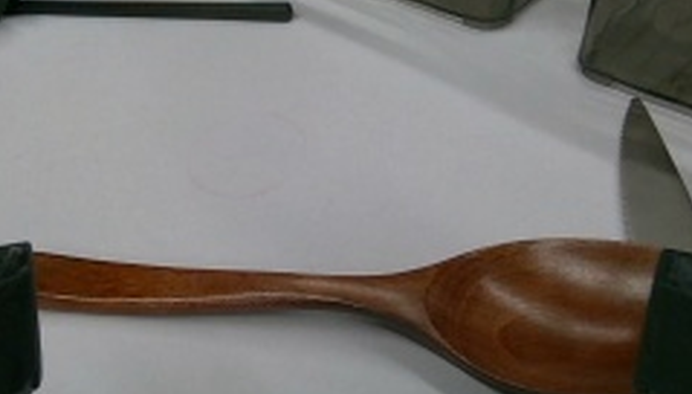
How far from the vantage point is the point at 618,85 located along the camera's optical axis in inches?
8.25

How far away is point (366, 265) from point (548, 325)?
0.049 metres

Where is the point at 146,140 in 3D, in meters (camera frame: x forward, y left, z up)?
(0.210, 0.069, 0.019)

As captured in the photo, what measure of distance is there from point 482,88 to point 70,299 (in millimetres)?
144

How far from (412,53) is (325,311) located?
0.366 ft

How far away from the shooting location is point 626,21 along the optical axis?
0.642 feet

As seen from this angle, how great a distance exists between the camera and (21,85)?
0.785ft

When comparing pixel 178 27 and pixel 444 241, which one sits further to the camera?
pixel 178 27

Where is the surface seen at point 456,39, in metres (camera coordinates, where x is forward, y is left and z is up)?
(0.235, -0.039, 0.057)

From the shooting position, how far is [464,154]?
19.5 cm

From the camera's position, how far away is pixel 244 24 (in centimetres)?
25.5

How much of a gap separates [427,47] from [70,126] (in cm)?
13.2

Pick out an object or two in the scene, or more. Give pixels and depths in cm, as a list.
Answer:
- knife [658, 186]: 17.9 cm
- wooden spoon [467, 317]: 14.2 cm

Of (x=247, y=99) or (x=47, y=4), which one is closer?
(x=247, y=99)

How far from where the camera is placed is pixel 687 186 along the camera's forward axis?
181 mm

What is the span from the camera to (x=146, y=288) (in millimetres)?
160

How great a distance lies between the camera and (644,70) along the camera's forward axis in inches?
7.93

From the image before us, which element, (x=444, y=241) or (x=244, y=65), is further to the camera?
(x=244, y=65)
